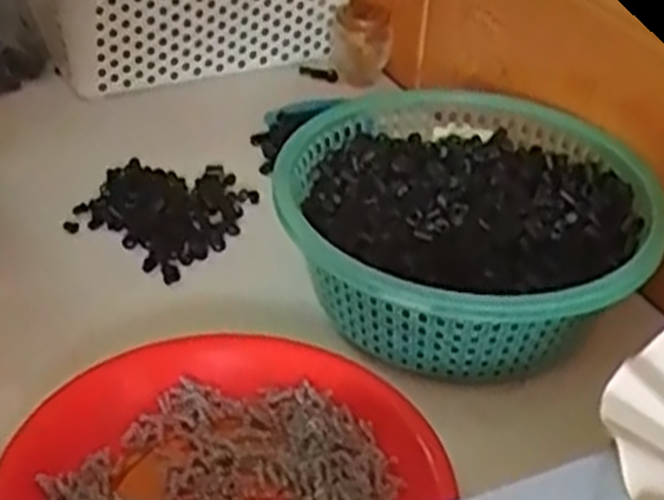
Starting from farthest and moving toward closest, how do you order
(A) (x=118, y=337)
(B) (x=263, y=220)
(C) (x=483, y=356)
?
(B) (x=263, y=220), (A) (x=118, y=337), (C) (x=483, y=356)

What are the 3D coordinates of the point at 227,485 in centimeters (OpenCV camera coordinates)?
(-5.5, 12.3, 51.6)

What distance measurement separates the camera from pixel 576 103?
0.730 meters

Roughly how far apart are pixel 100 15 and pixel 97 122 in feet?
0.285

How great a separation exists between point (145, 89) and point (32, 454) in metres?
0.411

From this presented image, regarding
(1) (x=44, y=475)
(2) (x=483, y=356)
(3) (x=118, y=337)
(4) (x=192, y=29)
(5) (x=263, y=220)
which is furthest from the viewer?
(4) (x=192, y=29)

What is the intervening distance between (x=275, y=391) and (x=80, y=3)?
36.4 centimetres

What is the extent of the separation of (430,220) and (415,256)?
0.030m

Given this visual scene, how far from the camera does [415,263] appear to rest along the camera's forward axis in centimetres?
61.8

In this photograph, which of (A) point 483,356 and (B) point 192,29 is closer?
(A) point 483,356

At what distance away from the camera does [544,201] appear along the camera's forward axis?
0.640 meters

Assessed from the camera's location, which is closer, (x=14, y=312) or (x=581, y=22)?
(x=14, y=312)

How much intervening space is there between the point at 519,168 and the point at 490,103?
6.0 cm

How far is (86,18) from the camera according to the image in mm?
753

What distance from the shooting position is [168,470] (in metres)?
0.522

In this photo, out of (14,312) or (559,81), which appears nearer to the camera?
(14,312)

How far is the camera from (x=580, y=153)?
26.43 inches

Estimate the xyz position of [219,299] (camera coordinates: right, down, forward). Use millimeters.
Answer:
(-75, 33, 650)

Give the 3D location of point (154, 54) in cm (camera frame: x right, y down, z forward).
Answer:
(-15.0, -16.5, 82.2)

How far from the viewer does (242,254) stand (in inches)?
26.70

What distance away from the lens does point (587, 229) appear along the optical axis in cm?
61.8

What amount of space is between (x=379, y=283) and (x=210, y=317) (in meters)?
0.147

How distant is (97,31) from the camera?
0.766 meters
